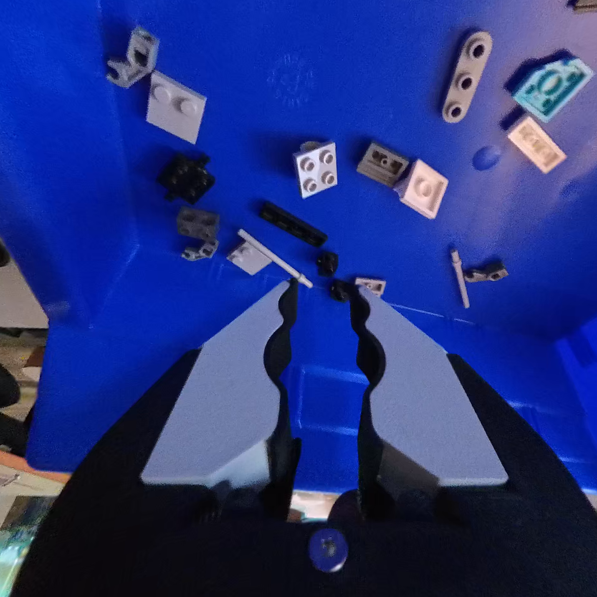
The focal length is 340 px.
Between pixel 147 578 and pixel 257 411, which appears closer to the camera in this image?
pixel 147 578

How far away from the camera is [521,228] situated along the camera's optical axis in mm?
146

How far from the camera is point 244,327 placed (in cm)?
10.6

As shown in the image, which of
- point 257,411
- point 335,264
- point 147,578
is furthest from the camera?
point 335,264

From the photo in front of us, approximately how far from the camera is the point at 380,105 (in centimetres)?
11.5

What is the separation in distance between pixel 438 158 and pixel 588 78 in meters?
0.05

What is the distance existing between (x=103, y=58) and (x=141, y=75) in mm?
11

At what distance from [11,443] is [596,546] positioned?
145.6cm

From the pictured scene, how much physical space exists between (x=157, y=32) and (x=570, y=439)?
0.850 feet

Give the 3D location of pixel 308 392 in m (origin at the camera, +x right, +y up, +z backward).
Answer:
(0.006, -0.045, -0.155)

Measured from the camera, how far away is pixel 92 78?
0.365ft

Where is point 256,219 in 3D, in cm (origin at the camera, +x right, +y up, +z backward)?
(-1.7, 3.4, -15.6)

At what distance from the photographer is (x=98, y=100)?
116 mm

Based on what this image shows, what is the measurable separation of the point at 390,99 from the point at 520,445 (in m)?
0.11

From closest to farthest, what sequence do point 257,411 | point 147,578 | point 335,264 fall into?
point 147,578, point 257,411, point 335,264

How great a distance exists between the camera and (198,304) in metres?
0.17

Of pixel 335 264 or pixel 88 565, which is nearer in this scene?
pixel 88 565

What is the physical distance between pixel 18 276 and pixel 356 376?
198 mm

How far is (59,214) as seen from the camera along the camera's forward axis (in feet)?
0.37

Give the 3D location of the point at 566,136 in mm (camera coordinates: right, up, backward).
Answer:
(97, 57, -115)

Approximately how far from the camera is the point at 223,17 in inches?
4.07

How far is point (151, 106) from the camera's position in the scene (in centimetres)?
12.1
